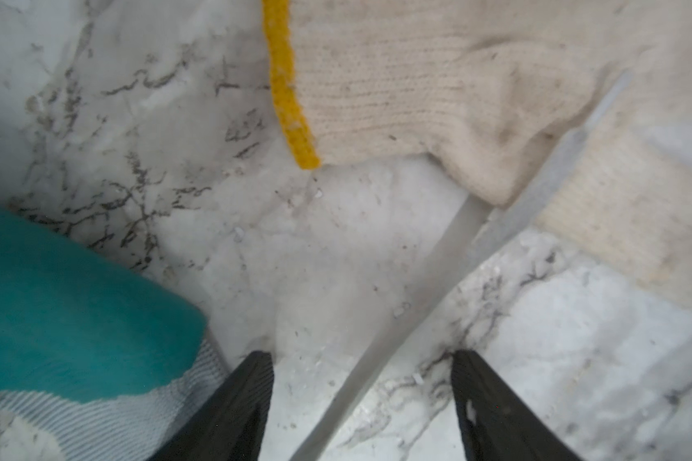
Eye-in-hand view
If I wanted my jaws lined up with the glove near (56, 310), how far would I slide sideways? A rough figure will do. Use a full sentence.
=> Measured sideways from the fingers, the position of the glove near (56, 310) is 3 in to the left.
